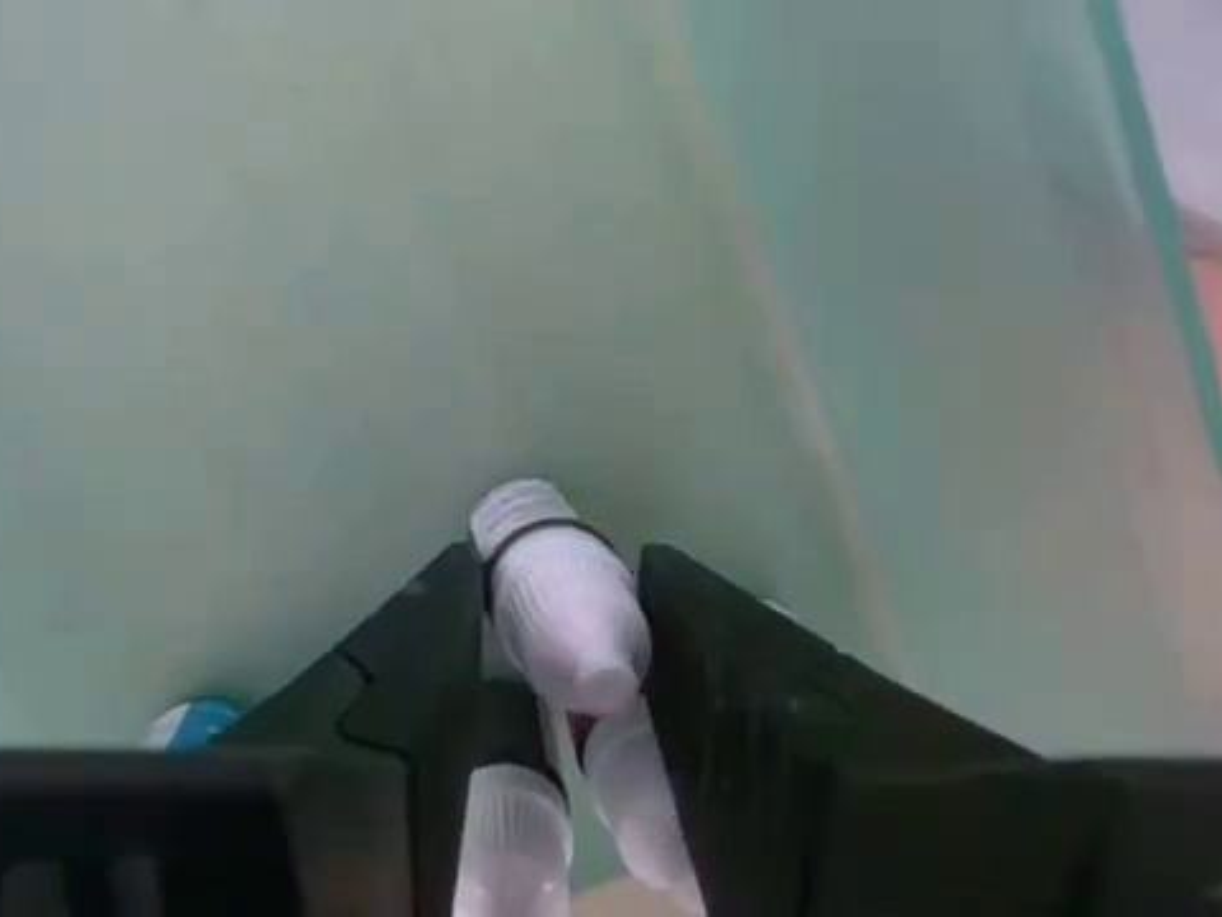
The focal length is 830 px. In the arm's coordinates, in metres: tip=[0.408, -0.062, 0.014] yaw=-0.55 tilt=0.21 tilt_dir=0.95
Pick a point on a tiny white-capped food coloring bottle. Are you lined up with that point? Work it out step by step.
Tiny white-capped food coloring bottle: pixel (553, 599)
Spot straight below the gripper: (572, 602)
Error right in the image ≈ -0.004 m
Error up in the image ≈ 0.006 m
Image right, in the arm's axes = (cos(yaw), sin(yaw)) = (cos(-0.55), sin(-0.55)) = (0.853, -0.523)
Image up, in the arm's axes = (-sin(yaw), cos(yaw)) = (0.523, 0.853)
Move = error right × image right + error up × image up = -0.004 × (0.853, -0.523) + 0.006 × (0.523, 0.853) = (0.000, 0.007) m
New position = tip + move = (0.408, -0.062) + (0.000, 0.007) = (0.408, -0.055) m
Distance to move = √(0.000² + 0.007²) = 0.007 m
Lined up (within 0.02 m)? 0.007 < 0.02, so yes
